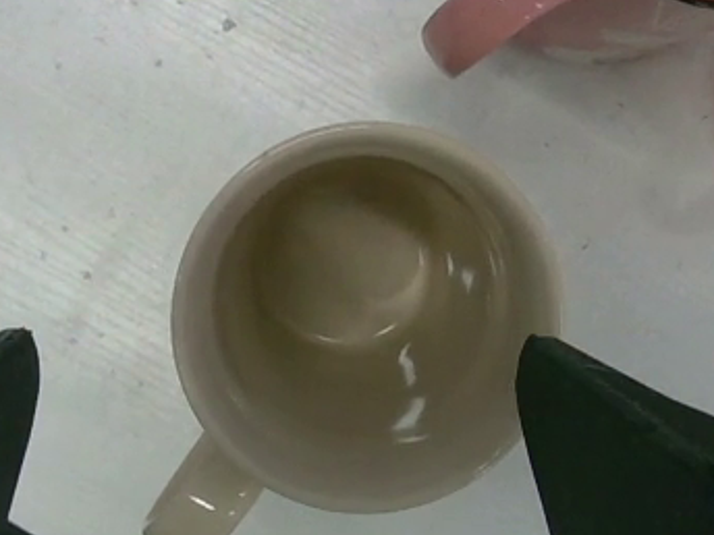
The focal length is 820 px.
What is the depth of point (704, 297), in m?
0.33
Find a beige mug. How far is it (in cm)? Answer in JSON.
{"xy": [360, 316], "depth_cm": 32.2}
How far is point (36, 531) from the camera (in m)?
0.34
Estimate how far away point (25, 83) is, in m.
0.32
